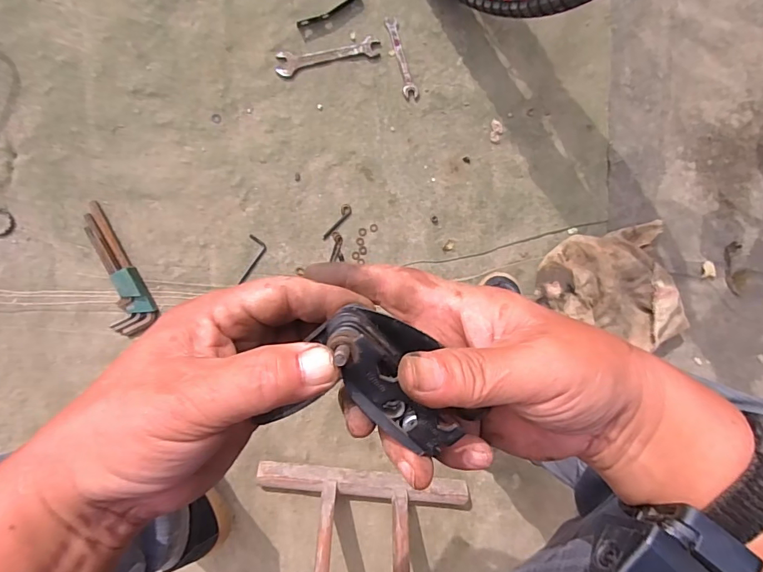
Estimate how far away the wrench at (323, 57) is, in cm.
62.0
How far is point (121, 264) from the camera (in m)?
0.573
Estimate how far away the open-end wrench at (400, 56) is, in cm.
63.8
